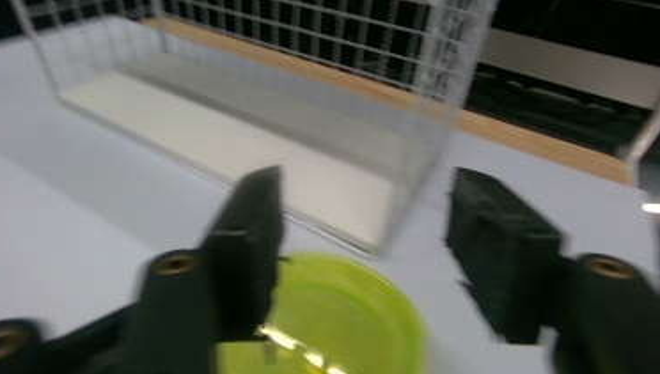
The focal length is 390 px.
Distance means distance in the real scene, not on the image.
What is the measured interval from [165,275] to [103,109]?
1.335ft

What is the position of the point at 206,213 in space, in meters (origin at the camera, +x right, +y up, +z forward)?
(-0.102, -0.022, 0.318)

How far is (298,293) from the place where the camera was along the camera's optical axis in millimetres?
210

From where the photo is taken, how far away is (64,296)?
0.250m

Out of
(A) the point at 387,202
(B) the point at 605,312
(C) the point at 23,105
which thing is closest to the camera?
(B) the point at 605,312

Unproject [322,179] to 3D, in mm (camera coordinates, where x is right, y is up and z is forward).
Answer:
(-7, 6, 340)

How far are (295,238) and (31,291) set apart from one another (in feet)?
0.589

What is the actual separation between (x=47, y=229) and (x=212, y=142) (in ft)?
0.489

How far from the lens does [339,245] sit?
11.89 inches

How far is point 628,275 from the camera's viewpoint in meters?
0.064

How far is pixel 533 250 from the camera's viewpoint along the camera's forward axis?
2.74 inches

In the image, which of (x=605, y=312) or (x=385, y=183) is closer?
(x=605, y=312)

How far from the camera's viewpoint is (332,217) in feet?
1.004

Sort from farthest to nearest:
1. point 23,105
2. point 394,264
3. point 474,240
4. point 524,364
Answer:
point 23,105 → point 394,264 → point 524,364 → point 474,240

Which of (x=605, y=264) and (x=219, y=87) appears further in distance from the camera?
(x=219, y=87)

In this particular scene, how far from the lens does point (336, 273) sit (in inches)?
8.20

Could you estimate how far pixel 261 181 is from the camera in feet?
0.302

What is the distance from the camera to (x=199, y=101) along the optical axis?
0.426m

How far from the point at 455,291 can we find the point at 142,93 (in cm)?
38.2

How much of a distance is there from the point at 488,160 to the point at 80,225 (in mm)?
376

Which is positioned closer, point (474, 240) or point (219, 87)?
point (474, 240)

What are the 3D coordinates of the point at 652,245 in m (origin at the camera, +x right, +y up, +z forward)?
(0.272, -0.050, 0.326)

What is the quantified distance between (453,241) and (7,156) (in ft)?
1.376
